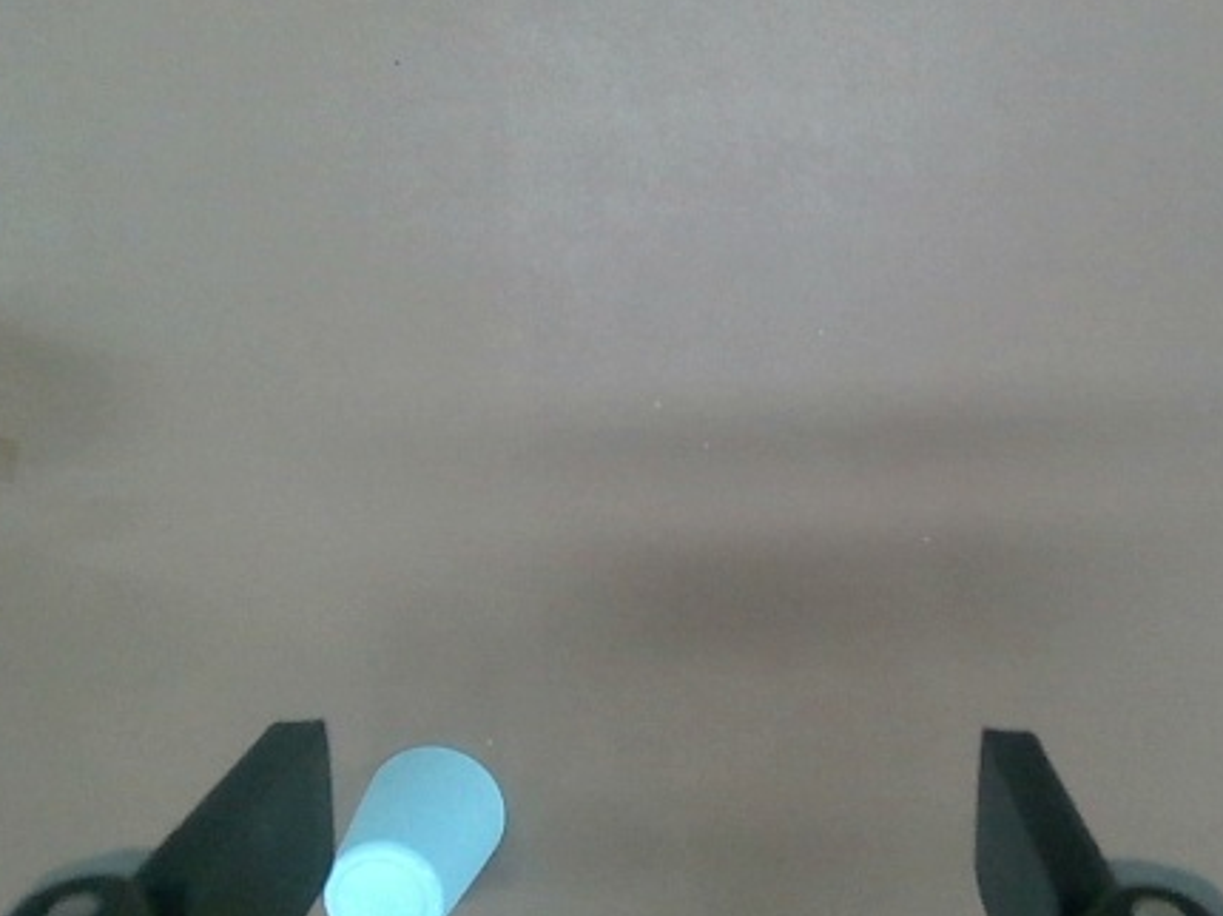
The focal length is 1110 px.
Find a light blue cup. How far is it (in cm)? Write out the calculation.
Location: (425, 832)
Edges: (353, 820), (471, 884)
Apparent size = sqrt((471 - 353)^2 + (884 - 820)^2) = 134 px
Actual size ≈ 6.5 cm
Depth = focal length * actual size / apparent size = 1110 * 6.5 / 134 = 53.8 cm
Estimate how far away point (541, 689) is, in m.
0.581
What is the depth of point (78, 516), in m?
0.576
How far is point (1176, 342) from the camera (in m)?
0.555
